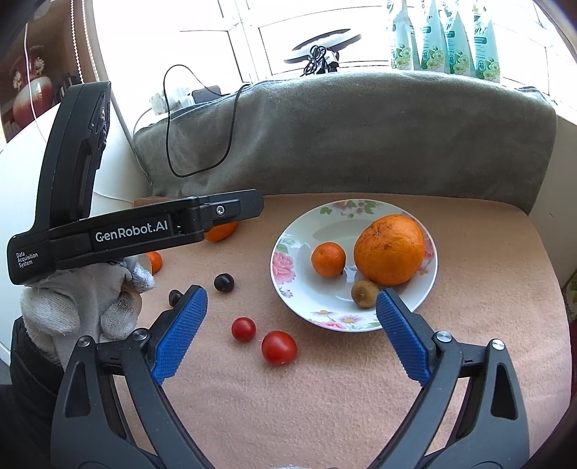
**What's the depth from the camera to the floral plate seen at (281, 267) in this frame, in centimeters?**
23.8 centimeters

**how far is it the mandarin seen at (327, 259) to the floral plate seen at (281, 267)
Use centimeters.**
5.1 centimeters

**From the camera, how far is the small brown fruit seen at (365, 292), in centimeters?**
18.8 centimeters

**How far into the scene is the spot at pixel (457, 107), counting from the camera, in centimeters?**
18.0 centimeters

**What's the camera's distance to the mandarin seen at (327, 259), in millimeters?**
224 millimeters

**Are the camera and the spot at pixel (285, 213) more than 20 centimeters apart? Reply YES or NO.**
YES

